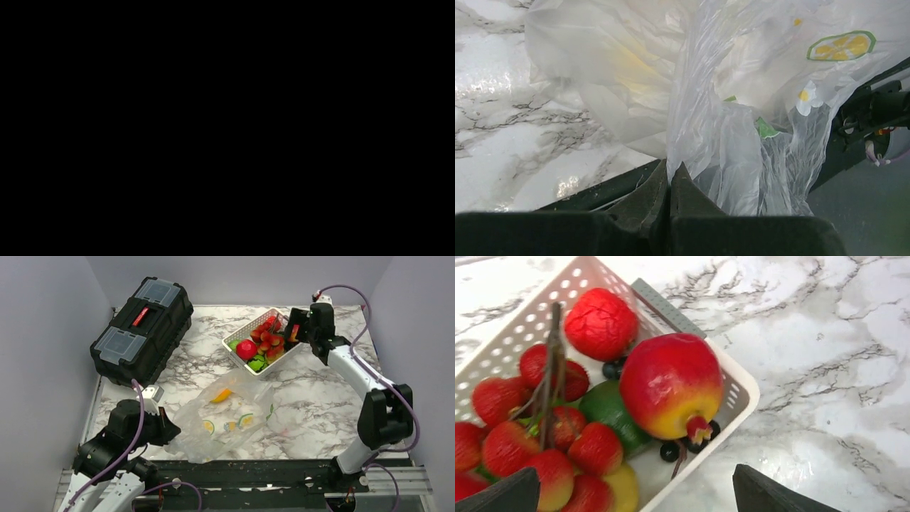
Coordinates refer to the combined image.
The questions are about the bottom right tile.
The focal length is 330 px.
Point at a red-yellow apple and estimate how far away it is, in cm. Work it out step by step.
Location: (670, 384)
Edges: (671, 333), (671, 439)
Span in the image = 439 - 333 = 106 px
Real span ≈ 7.4 cm
Depth = focal length · real span / span in the image = 330 · 7.4 / 106 = 23.0 cm
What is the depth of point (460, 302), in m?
0.41
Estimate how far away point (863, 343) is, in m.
0.31
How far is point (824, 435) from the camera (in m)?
0.30
